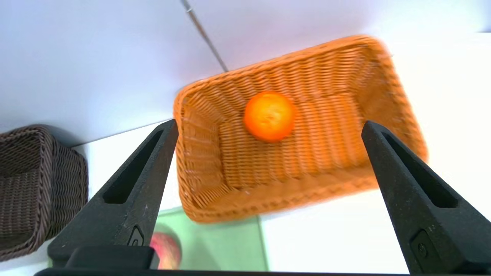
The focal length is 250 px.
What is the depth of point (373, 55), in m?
0.314
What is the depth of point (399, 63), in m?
0.394
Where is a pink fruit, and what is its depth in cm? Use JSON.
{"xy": [164, 245], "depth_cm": 34.3}
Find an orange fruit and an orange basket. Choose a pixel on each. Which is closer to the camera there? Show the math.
Orange fruit: at (270, 108), depth ≈ 32.2 cm
Orange basket: at (246, 176), depth ≈ 38.0 cm
Comparison: 32.2 < 38.0
Answer: orange fruit
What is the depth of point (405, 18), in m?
0.321
